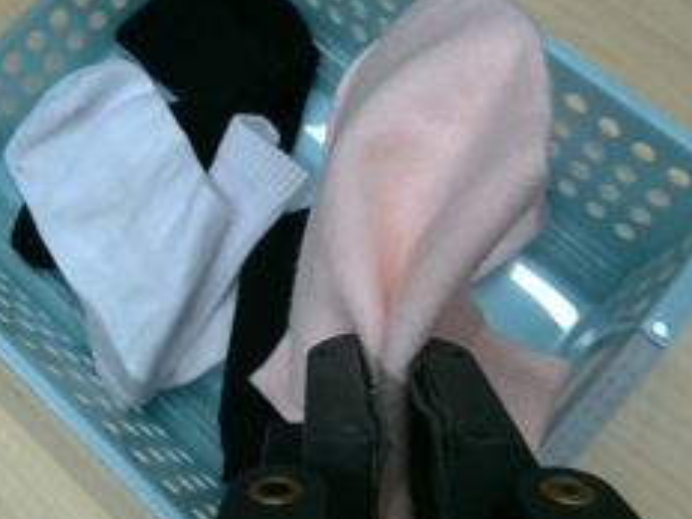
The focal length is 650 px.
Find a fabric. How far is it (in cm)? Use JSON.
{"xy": [153, 225], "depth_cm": 27.6}
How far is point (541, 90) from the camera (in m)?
0.099
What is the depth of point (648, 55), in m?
0.311
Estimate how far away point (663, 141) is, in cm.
22.0
